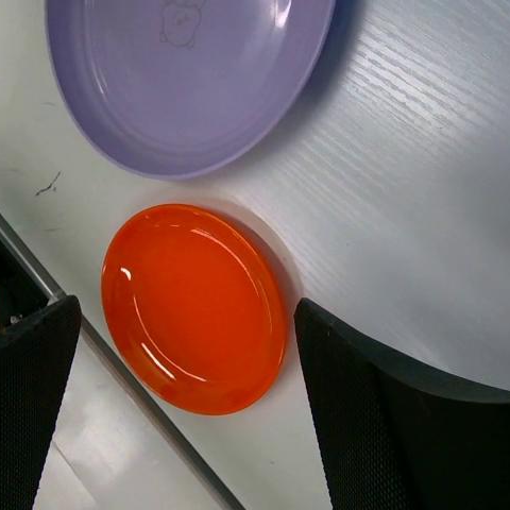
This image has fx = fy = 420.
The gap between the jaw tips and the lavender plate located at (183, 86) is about 17 cm.
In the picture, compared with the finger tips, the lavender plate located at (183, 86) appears higher.
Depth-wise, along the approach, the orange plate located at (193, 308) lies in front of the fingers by 8 cm.
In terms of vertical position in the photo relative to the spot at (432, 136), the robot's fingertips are further down.
